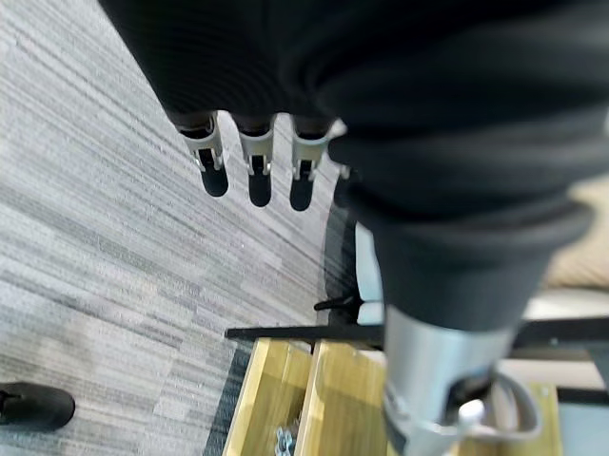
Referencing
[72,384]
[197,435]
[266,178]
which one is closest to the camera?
[266,178]

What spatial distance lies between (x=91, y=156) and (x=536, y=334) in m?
0.761

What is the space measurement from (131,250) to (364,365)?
1.668 ft

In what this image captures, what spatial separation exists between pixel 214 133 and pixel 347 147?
103 mm

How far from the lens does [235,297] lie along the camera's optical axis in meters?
0.735

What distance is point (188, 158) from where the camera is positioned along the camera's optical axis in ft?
2.382

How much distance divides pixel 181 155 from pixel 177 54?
726mm

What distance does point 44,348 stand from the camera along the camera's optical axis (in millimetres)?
481

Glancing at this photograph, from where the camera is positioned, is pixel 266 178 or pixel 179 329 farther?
pixel 179 329

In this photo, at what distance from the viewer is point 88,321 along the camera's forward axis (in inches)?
20.76

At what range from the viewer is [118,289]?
567 millimetres

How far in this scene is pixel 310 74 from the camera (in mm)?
59

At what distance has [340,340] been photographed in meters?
0.448

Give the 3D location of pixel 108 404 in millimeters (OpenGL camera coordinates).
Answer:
(-358, -277, -522)

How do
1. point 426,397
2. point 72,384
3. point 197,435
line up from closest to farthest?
point 426,397 → point 72,384 → point 197,435

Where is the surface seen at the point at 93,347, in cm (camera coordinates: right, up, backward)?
(-38.5, -17.7, -52.4)

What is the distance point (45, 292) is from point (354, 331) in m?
0.513

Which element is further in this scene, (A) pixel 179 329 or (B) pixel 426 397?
(A) pixel 179 329

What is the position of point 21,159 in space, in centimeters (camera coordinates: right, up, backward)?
(-50.4, 15.3, -50.9)

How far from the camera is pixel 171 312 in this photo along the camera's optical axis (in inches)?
24.58

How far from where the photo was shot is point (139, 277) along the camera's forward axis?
59.7 centimetres

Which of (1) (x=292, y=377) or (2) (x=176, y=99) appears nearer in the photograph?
(2) (x=176, y=99)

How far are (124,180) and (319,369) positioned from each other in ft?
1.769
